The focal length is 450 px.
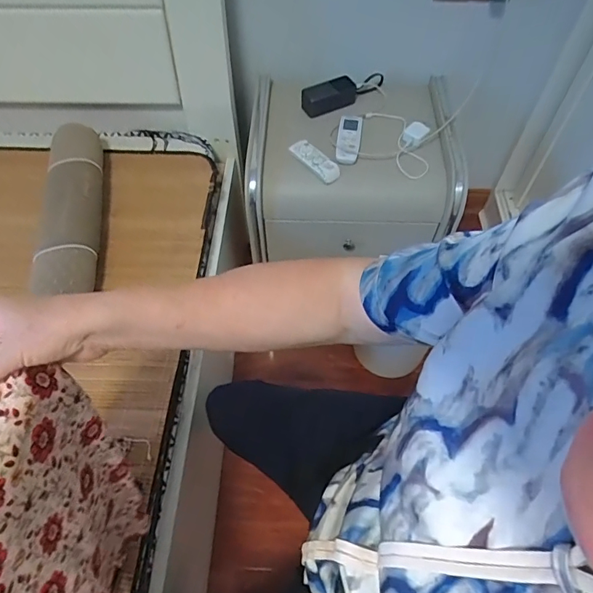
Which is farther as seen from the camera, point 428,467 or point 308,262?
point 308,262

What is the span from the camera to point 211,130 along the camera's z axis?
3.811 ft

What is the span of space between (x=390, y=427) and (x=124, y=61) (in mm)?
1078

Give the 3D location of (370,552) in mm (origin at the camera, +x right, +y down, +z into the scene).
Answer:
(59, 204, 355)

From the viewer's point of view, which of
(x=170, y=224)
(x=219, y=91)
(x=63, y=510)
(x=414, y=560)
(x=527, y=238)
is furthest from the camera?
(x=219, y=91)

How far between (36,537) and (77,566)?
0.232 feet

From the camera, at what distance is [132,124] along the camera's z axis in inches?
45.80

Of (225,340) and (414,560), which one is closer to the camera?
(414,560)

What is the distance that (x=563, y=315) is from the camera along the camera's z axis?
246mm

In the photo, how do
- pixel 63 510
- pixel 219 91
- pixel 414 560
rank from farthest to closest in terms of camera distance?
pixel 219 91
pixel 63 510
pixel 414 560

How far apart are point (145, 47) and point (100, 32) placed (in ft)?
0.443

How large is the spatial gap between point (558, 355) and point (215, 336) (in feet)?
0.826

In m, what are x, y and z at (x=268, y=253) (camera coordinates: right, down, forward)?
(-0.075, -0.113, 1.175)

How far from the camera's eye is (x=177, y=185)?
1.097m

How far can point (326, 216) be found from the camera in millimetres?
1050

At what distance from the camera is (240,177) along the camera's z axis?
1.272 meters

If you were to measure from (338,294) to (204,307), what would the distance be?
11.5cm

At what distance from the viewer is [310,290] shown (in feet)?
1.264

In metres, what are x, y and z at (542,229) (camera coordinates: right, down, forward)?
(0.142, -0.038, 0.260)

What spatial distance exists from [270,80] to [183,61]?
0.281m

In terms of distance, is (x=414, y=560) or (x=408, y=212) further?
(x=408, y=212)

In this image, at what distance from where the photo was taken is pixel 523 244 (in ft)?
0.865

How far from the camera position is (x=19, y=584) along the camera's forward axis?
33.0cm
